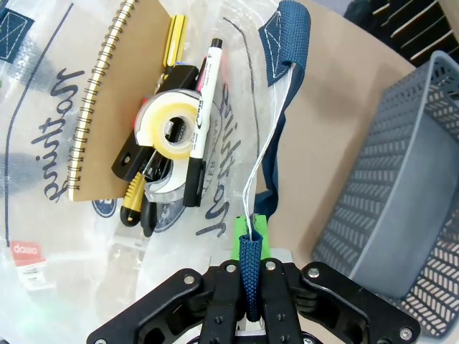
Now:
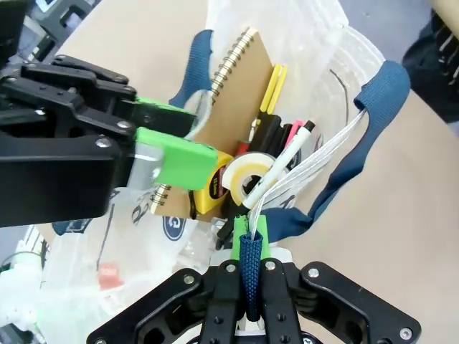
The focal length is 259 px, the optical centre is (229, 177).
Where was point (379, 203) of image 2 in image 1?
[328, 140]
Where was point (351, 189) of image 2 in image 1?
[291, 129]
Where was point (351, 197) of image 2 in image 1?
[294, 138]
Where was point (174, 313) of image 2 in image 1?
on the gripper
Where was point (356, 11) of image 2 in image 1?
out of view
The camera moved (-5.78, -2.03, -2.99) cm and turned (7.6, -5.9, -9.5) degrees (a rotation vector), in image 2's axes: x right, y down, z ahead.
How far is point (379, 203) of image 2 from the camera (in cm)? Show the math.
In image 1: (328, 140)
Lens distortion: too large to triangulate
Depth ≈ 34.5 cm
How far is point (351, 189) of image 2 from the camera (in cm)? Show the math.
In image 1: (291, 129)
Lens distortion: too large to triangulate
Depth ≈ 35.3 cm
